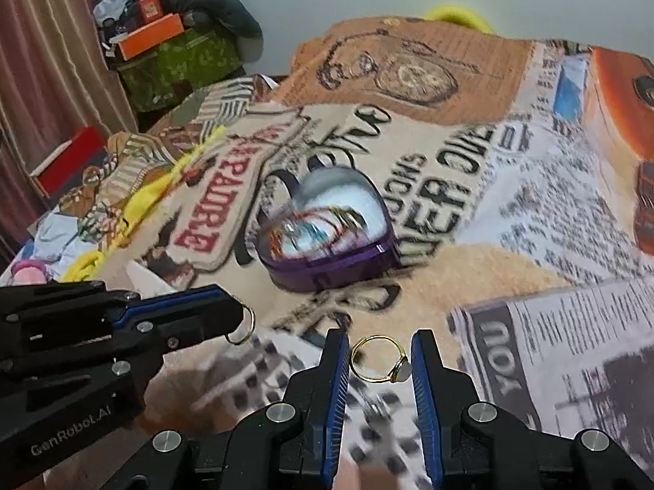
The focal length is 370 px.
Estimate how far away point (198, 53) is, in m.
1.34
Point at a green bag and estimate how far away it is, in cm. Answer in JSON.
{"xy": [169, 58], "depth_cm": 122.1}
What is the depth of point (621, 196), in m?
0.31
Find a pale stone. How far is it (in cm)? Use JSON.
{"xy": [400, 371], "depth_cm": 18.5}
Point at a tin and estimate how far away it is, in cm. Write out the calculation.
Location: (338, 272)
Edge pixels: (258, 253), (387, 210)
Span in the image = sqrt((387 - 258)**2 + (253 - 210)**2) = 136 px
Physical span ~ 9.8 cm
Depth = focal length * physical span / span in the image = 370 * 9.8 / 136 = 26.7 cm
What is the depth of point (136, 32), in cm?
106.9
